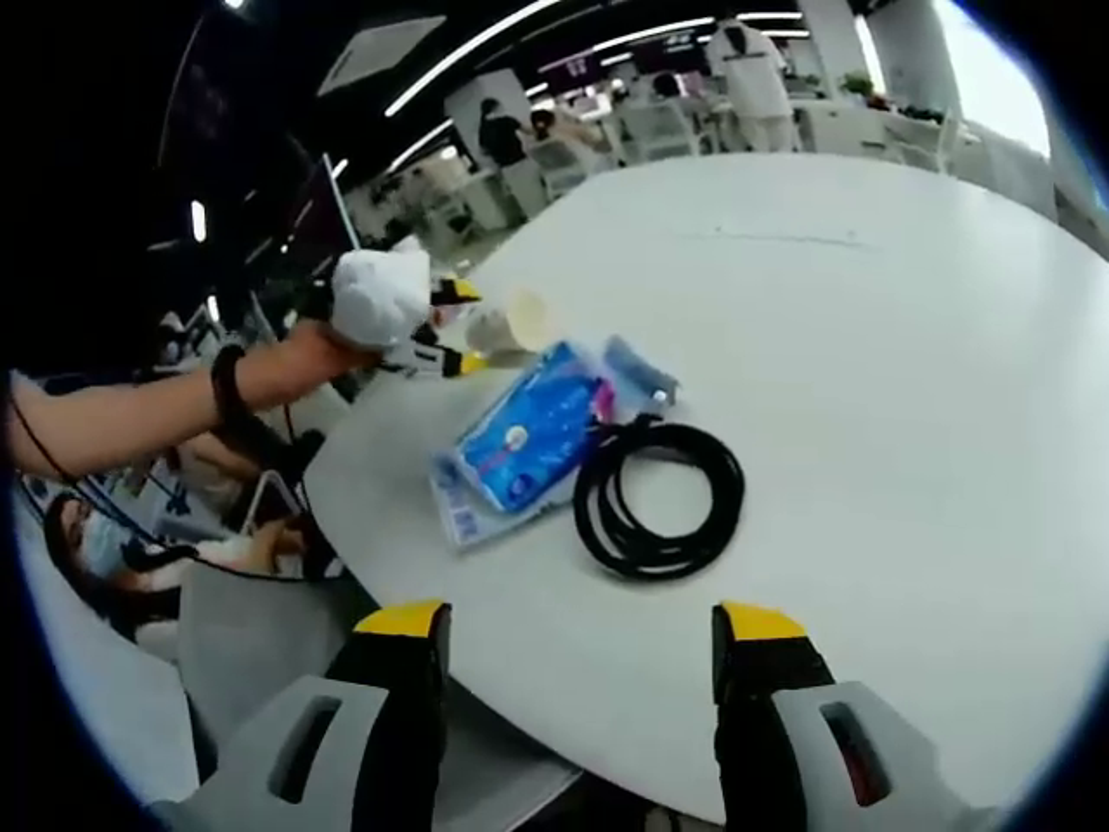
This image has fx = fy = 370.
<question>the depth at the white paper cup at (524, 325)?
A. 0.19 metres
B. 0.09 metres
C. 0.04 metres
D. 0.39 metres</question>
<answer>D</answer>
